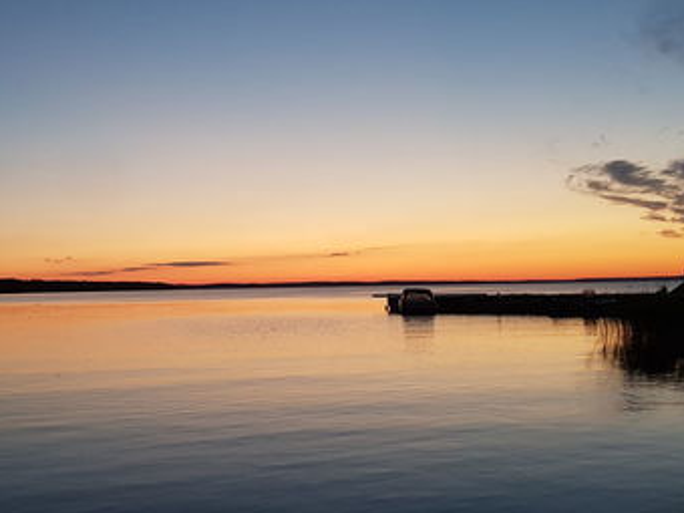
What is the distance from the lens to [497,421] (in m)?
25.9

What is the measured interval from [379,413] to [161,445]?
8.59 meters

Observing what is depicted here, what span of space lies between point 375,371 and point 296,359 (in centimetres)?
925

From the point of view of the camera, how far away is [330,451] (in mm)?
20994

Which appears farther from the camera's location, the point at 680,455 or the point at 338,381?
the point at 338,381

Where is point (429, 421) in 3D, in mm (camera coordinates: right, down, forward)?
(2701, 5190, 25987)

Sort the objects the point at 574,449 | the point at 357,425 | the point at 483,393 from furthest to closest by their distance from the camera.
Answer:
the point at 483,393 → the point at 357,425 → the point at 574,449

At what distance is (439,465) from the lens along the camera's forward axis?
1931cm

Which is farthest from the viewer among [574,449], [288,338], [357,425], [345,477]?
[288,338]

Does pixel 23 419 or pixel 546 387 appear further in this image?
pixel 546 387

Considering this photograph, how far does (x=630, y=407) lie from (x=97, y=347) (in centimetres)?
4257

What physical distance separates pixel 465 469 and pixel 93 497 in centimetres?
831

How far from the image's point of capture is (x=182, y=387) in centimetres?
3605

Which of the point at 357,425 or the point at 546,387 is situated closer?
the point at 357,425

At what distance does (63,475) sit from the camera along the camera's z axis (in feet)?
59.2

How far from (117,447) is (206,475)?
4641mm

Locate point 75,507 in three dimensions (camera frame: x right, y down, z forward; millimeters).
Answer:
(-5154, 4884, 15228)

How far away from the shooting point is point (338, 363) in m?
47.2

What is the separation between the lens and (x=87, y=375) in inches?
1613

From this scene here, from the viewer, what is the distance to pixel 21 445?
2186cm

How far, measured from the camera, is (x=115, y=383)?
37522 mm

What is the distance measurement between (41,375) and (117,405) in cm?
1324

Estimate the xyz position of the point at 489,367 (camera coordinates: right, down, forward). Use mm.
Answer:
(7503, 5692, 42835)
